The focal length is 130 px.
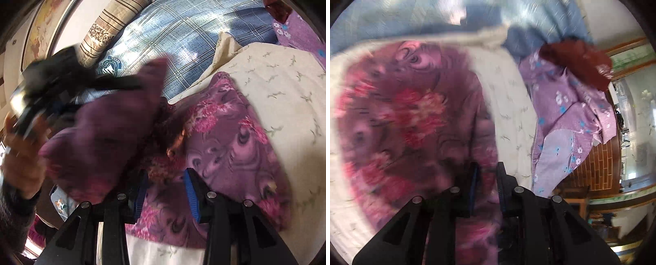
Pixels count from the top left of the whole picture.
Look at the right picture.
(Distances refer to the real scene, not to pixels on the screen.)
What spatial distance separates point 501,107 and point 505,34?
0.19 m

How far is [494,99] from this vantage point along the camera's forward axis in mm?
273

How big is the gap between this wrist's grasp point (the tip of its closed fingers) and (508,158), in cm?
13.9

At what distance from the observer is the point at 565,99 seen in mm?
331

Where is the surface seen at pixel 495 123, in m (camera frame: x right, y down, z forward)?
(0.014, -0.024, 0.261)

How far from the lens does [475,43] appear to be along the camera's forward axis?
0.776ft

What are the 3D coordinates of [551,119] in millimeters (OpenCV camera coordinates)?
(177, -43, 328)

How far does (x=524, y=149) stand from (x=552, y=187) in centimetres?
17.4

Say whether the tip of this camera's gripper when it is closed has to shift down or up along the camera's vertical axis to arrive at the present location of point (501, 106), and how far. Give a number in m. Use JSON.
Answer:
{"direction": "up", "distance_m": 0.099}

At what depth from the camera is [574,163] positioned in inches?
13.13

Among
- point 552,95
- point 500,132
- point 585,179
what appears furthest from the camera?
point 585,179

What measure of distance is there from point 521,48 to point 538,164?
367mm

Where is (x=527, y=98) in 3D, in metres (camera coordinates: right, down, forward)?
(0.104, -0.099, 0.320)

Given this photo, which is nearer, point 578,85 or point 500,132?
point 500,132

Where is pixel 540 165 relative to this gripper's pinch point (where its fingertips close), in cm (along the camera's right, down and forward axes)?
(13.7, 4.9, 18.3)

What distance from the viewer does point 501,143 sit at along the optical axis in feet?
0.84

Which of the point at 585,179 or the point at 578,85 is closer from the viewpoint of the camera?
the point at 578,85

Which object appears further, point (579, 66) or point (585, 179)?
point (585, 179)

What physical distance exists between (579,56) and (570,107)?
0.20 meters

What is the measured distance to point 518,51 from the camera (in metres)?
0.34

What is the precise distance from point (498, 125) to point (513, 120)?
0.05 m

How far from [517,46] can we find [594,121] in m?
0.36

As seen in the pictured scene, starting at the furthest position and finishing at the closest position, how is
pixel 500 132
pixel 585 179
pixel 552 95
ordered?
pixel 585 179 → pixel 552 95 → pixel 500 132

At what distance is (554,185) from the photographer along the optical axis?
33.1cm

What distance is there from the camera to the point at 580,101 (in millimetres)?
342

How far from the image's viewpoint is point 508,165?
0.26m
